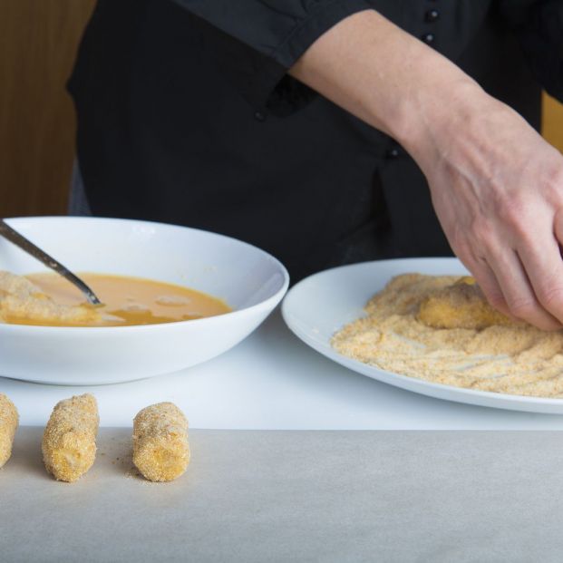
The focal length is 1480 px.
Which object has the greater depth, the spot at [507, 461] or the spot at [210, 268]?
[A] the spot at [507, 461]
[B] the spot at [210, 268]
[B]
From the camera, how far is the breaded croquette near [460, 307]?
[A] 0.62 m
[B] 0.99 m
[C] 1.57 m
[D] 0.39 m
[B]
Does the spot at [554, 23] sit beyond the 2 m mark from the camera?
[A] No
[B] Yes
[A]
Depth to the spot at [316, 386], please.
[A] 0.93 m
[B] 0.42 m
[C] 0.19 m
[A]
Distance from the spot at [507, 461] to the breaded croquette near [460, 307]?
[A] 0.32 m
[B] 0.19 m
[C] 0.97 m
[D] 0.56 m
[B]
